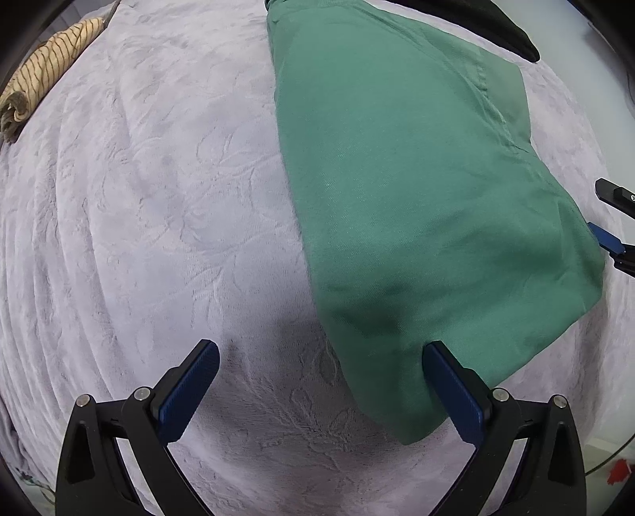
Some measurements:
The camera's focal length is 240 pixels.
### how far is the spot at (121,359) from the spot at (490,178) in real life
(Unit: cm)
About 32.3 centimetres apart.

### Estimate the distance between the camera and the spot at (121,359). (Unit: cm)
Roughly 14.8 centimetres from the viewpoint.

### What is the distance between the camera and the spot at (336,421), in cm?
That's 15.2 centimetres.

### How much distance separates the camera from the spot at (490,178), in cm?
The depth is 13.4 centimetres.

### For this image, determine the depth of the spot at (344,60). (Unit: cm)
13.8 centimetres, roughly.

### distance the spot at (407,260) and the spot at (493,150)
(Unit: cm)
They're about 12.2 centimetres apart.

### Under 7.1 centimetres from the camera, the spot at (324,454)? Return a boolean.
false

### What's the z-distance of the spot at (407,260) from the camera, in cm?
That's 13.1 centimetres.

